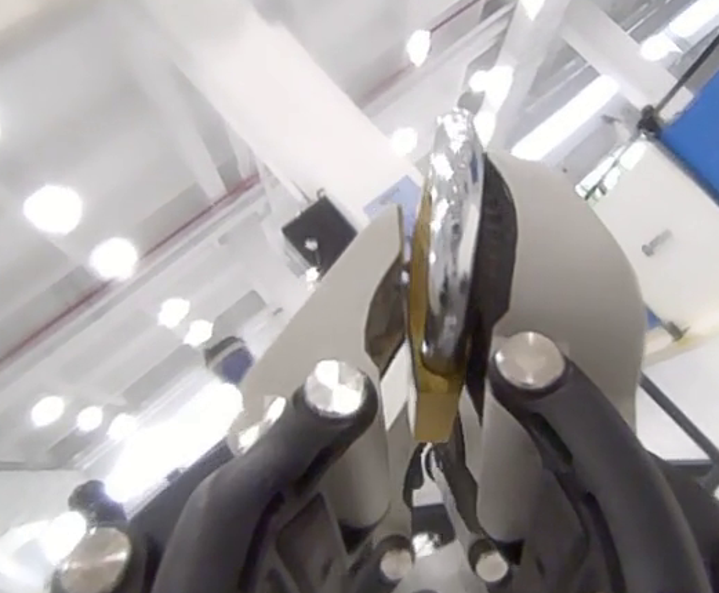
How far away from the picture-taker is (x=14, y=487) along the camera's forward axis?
22.131ft

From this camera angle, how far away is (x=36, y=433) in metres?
6.781

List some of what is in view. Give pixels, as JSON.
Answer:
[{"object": "lock", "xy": [439, 308]}]

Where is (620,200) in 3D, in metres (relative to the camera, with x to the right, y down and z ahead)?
(1.623, -0.591, 3.992)

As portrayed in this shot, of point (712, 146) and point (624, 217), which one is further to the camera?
point (624, 217)

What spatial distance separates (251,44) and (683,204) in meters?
2.467

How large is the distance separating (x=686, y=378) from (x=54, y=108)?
155.40 inches

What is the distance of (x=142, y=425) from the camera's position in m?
7.301

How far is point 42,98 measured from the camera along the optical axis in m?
3.860

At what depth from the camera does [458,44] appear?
5770mm

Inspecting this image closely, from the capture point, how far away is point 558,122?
6.229 meters

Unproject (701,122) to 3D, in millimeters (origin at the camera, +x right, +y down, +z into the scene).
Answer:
(1657, -841, 2991)

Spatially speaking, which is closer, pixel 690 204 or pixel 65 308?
pixel 690 204

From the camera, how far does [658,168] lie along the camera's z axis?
3.472 metres

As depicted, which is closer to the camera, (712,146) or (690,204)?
(712,146)

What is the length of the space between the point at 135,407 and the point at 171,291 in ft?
5.159

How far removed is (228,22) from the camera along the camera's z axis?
3.286m

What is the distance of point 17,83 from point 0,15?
90.8 centimetres
